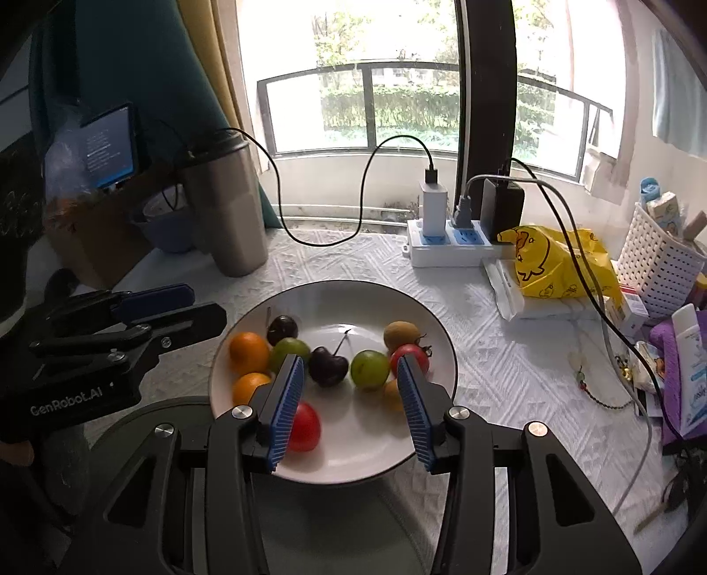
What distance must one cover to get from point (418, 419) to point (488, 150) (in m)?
0.353

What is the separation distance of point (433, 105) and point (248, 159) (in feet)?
5.477

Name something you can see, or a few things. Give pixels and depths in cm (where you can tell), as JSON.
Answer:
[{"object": "yellow bag", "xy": [556, 261], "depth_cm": 19.0}, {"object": "power strip", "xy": [446, 247], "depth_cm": 28.6}, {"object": "white plate", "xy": [410, 309], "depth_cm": 22.0}, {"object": "brown kiwi", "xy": [401, 335], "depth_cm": 19.8}, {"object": "white basket", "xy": [658, 261]}]

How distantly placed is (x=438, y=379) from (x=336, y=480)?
9.4 cm

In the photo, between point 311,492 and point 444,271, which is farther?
point 444,271

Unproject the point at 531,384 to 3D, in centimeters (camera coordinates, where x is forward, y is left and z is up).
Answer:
(17.3, -14.6, -7.6)

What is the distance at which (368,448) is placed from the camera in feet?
0.494

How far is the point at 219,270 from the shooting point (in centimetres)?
32.9

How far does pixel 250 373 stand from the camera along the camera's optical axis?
0.565ft

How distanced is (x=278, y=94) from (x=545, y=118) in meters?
1.847

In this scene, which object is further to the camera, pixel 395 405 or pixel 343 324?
pixel 343 324

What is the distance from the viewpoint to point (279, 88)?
4.861 ft

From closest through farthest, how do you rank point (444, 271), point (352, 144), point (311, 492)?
point (311, 492) < point (444, 271) < point (352, 144)

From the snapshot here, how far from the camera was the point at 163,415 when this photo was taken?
0.176m

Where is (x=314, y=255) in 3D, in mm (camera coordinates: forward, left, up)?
(341, 44, 43)

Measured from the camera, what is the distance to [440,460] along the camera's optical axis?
65mm

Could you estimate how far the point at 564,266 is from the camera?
7.30 inches

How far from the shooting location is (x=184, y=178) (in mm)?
236
